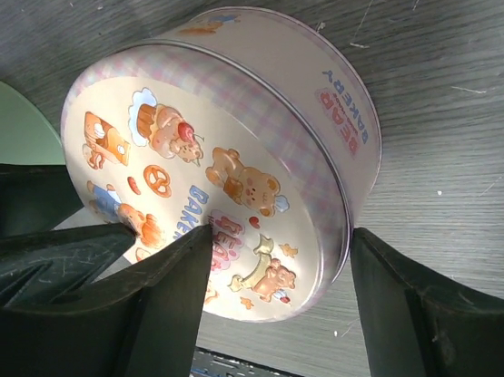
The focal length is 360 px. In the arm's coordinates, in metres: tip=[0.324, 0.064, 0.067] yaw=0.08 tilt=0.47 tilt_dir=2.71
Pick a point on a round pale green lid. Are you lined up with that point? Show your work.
Round pale green lid: at (29, 140)
Spot straight below the gripper: (280, 234)
Gap right in the picture ≈ -0.223 m
Gap up in the picture ≈ -0.023 m, ignoring height (the point only appears above the landing spot because of the viewpoint)
Picture right, in the arm's axes = (cos(yaw), sin(yaw)) = (cos(0.08), sin(0.08)) = (0.997, 0.080)
Picture up, in the arm's axes = (-sin(yaw), cos(yaw)) = (-0.080, 0.997)
Move = gap right · picture right + gap up · picture up = -0.223 · (0.997, 0.080) + (-0.023) · (-0.080, 0.997) = (-0.220, -0.041) m
New position = tip + move = (0.324, 0.064) + (-0.220, -0.041) = (0.104, 0.023) m
Length of the move = √((-0.220)² + (-0.041)²) = 0.224 m
Lined up (within 0.02 m)? 0.224 ≥ 0.02, so no
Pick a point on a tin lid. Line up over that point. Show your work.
Tin lid: at (178, 144)
Spot straight below the gripper: (280, 234)
Gap right in the picture ≈ -0.034 m
Gap up in the picture ≈ 0.042 m
Picture right, in the arm's axes = (cos(yaw), sin(yaw)) = (cos(0.08), sin(0.08)) = (0.997, 0.080)
Picture up, in the arm's axes = (-sin(yaw), cos(yaw)) = (-0.080, 0.997)
Move = gap right · picture right + gap up · picture up = -0.034 · (0.997, 0.080) + 0.042 · (-0.080, 0.997) = (-0.037, 0.039) m
New position = tip + move = (0.324, 0.064) + (-0.037, 0.039) = (0.287, 0.103) m
Length of the move = √((-0.037)² + 0.039²) = 0.054 m
Lined up already (within 0.02 m)? 0.054 ≥ 0.02, so no
